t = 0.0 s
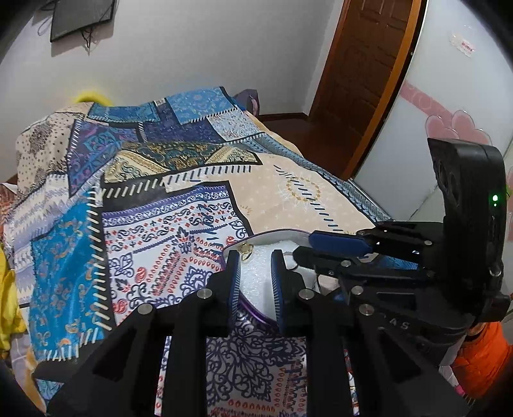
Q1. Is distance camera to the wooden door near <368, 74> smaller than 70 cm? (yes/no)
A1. No

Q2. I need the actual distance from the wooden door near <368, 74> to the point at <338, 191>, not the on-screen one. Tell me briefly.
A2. Best guess: 168.0 cm.

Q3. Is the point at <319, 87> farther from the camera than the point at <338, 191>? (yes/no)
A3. Yes

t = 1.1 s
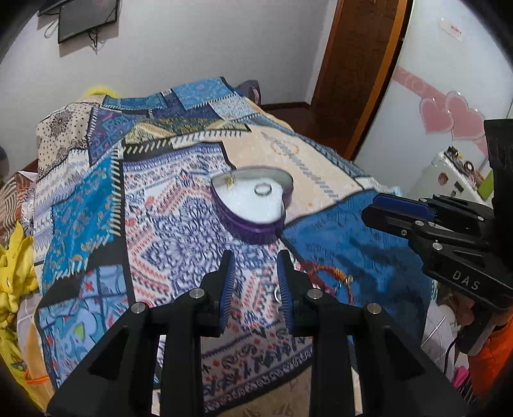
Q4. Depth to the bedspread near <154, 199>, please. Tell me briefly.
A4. Maybe 22.4 cm.

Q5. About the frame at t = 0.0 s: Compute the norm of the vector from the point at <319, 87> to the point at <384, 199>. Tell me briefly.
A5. About 137.4 cm apart.

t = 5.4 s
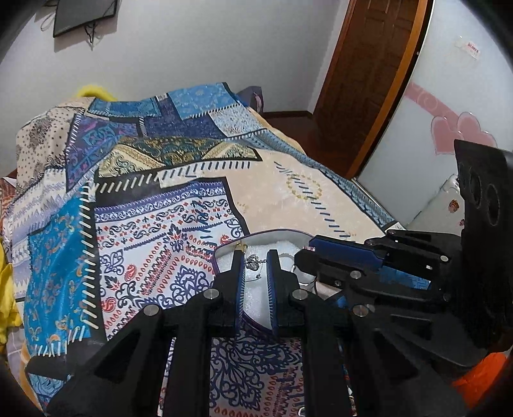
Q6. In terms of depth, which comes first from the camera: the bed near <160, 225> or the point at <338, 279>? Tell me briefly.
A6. Looks like the point at <338, 279>.

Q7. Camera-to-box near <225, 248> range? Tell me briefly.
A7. 16.5 cm, roughly.

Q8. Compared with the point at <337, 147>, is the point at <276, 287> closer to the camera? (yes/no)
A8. Yes

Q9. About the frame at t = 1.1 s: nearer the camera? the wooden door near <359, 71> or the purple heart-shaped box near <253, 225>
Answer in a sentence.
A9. The closer one is the purple heart-shaped box.

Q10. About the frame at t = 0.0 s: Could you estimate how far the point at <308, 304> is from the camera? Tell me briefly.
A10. Close to 7.1 cm.

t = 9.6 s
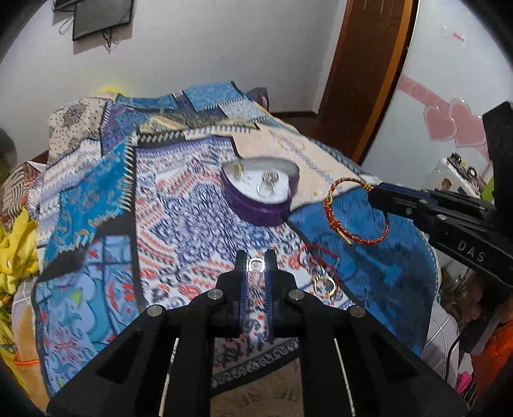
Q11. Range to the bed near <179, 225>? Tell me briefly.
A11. Roughly 19.7 cm.

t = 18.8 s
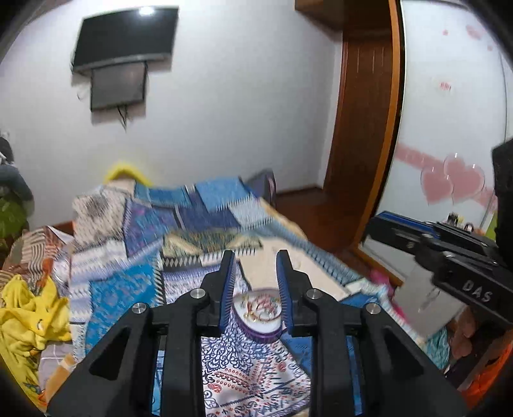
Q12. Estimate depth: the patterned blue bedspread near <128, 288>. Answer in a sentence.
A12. I'd say 29.7 cm.

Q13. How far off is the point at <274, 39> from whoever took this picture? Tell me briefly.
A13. Maybe 124.2 cm.

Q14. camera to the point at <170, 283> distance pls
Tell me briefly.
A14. Close to 33.2 cm.

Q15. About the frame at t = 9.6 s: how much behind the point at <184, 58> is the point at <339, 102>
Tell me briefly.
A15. Close to 70.3 cm.

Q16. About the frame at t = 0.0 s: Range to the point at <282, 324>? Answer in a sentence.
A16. Its depth is about 6.6 cm.

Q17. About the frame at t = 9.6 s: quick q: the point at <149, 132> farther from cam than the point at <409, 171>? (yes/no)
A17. No

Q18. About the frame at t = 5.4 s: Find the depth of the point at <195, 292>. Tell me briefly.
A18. 15.6 cm from the camera.

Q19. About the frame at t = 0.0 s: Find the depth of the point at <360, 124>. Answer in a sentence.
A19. I'd estimate 150.7 cm.

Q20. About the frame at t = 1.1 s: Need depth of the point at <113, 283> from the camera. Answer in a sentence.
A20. I'd say 13.0 cm.

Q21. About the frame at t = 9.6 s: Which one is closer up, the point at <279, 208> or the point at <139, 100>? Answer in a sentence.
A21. The closer one is the point at <279, 208>.

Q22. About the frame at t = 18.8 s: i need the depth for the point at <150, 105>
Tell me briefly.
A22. 107.7 cm or so.

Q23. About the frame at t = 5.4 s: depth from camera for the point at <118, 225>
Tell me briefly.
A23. Estimated at 17.2 cm.

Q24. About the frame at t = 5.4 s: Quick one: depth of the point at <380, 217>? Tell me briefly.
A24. Looks like 26.2 cm.

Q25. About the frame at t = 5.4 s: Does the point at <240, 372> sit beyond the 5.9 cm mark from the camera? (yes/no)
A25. Yes

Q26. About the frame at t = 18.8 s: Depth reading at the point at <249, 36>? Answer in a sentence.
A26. It's about 114.6 cm away.

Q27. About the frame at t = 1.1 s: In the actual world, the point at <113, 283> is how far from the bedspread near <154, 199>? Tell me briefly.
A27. About 12.1 cm.

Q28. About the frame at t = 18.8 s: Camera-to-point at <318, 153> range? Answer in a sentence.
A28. It's about 212.6 cm away.

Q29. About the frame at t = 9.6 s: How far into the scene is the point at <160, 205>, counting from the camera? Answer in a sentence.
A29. The camera is 21.2 cm from the point at <160, 205>.

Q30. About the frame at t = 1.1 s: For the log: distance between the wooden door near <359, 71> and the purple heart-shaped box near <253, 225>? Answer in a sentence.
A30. It comes to 191.9 cm.

